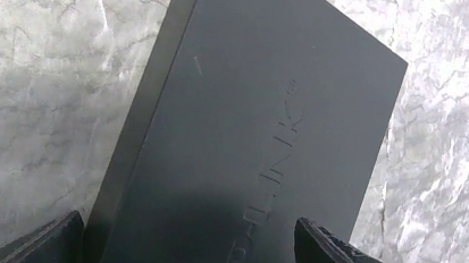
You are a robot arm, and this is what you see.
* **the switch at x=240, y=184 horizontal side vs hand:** right
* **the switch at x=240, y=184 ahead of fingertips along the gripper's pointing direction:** 12mm
